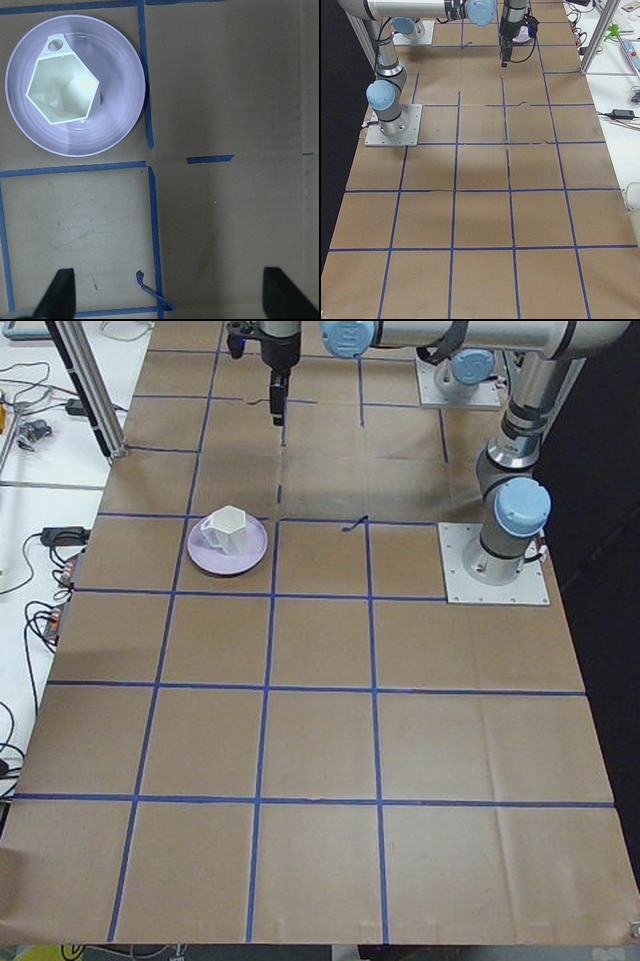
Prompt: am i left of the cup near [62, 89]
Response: No

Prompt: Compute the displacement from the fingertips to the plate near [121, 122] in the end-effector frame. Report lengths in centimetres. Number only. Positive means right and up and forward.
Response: (-5.0, +8.2, +31.2)

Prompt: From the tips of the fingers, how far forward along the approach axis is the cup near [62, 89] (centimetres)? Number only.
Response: 30.3

